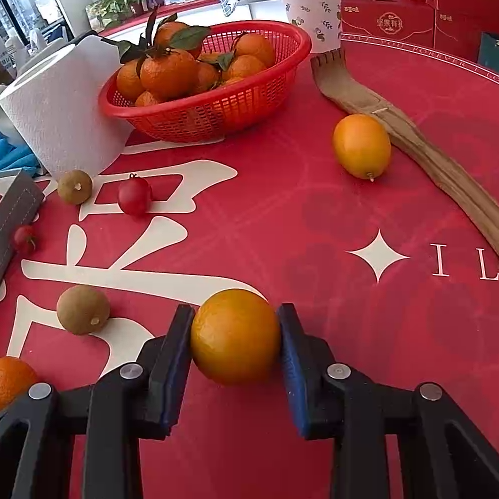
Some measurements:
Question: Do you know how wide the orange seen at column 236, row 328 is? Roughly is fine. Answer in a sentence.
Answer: The real-world width of the orange seen at column 236, row 328 is close to 3 centimetres.

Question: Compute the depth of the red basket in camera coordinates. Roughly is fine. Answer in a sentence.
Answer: The range from the camera to the red basket is 18 centimetres.

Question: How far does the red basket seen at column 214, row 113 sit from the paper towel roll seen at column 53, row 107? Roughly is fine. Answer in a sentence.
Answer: distance from the paper towel roll seen at column 53, row 107 to the red basket seen at column 214, row 113 is roughly 12 centimetres

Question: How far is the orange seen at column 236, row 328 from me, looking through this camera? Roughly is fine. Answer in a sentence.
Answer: The distance between the camera and the orange seen at column 236, row 328 comes out to 9 centimetres.

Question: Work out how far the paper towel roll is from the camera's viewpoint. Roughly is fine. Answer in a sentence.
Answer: The picture puts the paper towel roll at a depth of 18 centimetres.

